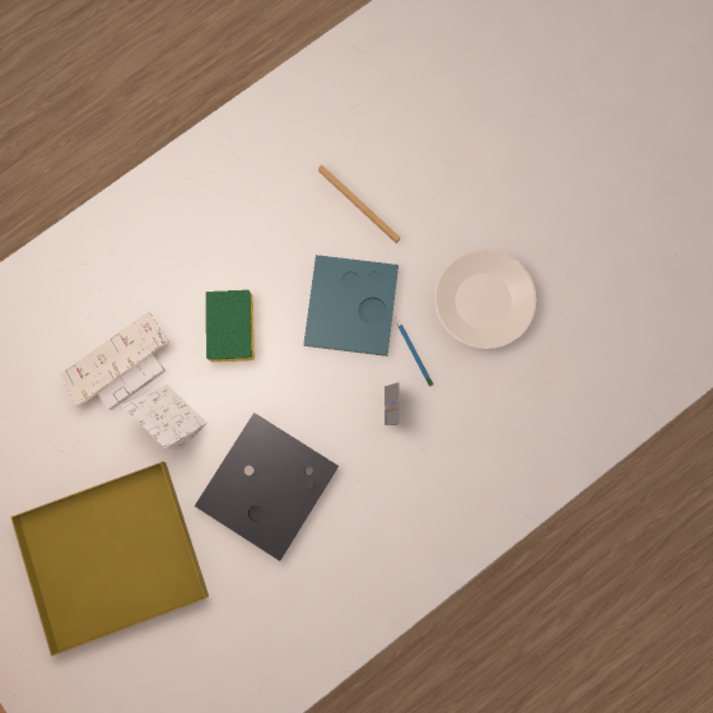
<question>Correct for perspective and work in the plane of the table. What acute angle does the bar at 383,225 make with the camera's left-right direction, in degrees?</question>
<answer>Roughly 44 degrees</answer>
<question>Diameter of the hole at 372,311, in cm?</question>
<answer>Roughly 4.5 centimeters</answer>
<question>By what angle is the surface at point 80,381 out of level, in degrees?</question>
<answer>Roughly 23 degrees</answer>
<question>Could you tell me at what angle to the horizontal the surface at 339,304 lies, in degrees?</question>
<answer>Roughly 0 degrees</answer>
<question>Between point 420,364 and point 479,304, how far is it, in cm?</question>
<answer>Roughly 13.5 centimeters</answer>
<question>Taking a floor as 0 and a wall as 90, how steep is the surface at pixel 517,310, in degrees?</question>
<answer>Roughly 29 degrees</answer>
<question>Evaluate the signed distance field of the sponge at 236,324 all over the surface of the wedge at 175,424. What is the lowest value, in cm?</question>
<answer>Roughly 7.3 centimeters</answer>
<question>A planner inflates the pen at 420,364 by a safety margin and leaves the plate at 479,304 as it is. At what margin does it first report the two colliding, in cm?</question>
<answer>Roughly 5.6 centimeters</answer>
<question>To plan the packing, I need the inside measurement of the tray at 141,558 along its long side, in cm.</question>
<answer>Roughly 23.6 centimeters</answer>
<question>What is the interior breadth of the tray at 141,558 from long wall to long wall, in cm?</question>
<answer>Roughly 21.0 centimeters</answer>
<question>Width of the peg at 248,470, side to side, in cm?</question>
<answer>Roughly 1.5 centimeters</answer>
